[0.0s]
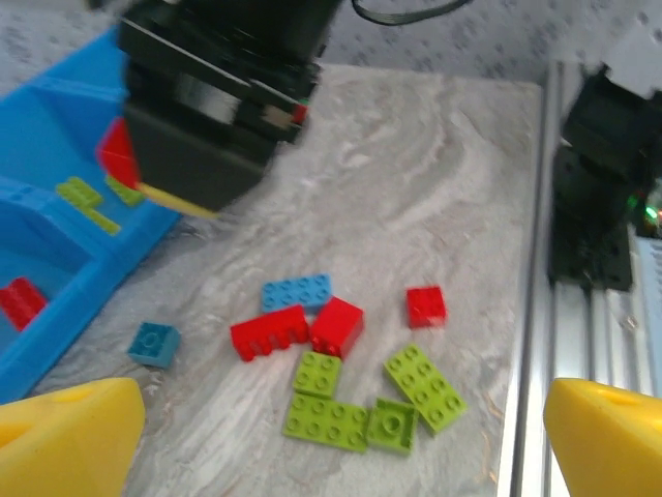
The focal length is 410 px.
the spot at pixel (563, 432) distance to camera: 3.4in.
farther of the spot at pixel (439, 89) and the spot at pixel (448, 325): The spot at pixel (439, 89).
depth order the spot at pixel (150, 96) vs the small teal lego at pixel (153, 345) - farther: The small teal lego at pixel (153, 345).
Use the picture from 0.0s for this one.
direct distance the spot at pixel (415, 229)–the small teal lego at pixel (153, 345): 10.8in.
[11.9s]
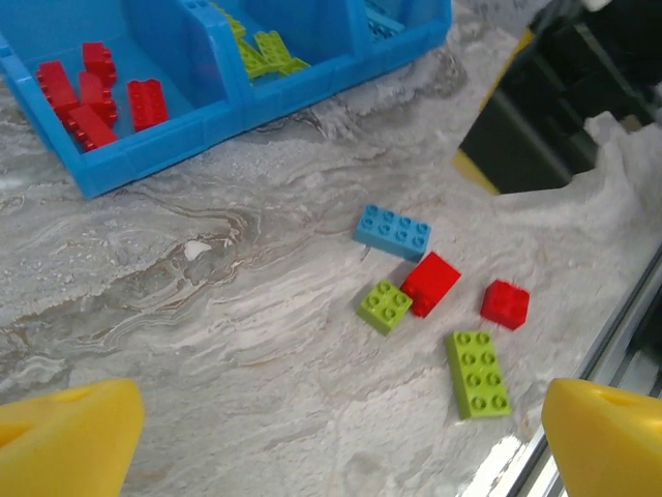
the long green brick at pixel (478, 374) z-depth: 11.9in.
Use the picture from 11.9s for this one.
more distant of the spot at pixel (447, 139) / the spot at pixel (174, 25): The spot at pixel (447, 139).
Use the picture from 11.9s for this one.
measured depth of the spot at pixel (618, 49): 7.0in.
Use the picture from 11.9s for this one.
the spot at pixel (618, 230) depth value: 17.0in.
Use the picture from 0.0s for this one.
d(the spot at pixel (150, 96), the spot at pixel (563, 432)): 6.6in.
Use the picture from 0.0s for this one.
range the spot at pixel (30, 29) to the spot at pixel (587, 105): 29.5in.
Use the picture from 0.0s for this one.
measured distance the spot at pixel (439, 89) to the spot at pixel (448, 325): 15.3in.
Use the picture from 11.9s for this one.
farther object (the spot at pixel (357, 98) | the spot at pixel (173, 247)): The spot at pixel (357, 98).
